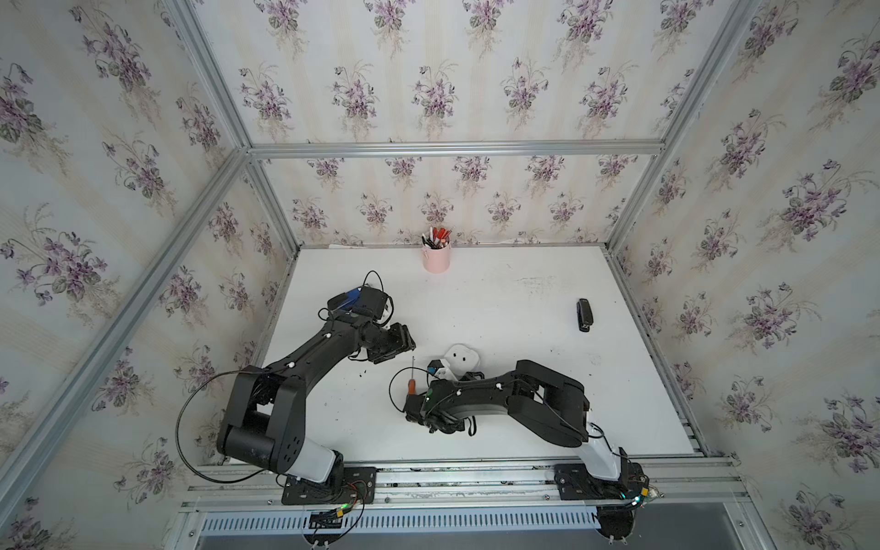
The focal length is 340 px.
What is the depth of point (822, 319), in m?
0.608
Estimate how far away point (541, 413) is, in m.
0.497
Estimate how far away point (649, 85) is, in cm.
86.5
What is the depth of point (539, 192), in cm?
111.8
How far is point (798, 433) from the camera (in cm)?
64.3
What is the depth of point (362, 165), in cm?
103.3
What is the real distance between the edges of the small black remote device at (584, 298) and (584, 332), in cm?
11.0
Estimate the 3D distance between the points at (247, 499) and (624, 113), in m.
1.333
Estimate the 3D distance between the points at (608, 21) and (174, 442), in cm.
111.4
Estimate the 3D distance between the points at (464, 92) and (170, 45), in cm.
65.8
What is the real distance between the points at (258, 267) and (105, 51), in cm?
62.0
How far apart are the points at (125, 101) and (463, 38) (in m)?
0.695
